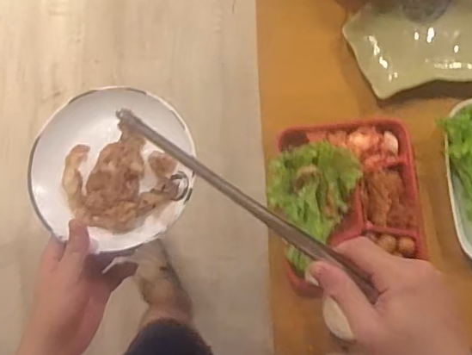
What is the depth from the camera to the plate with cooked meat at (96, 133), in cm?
51.6
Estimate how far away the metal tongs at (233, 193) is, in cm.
42.7
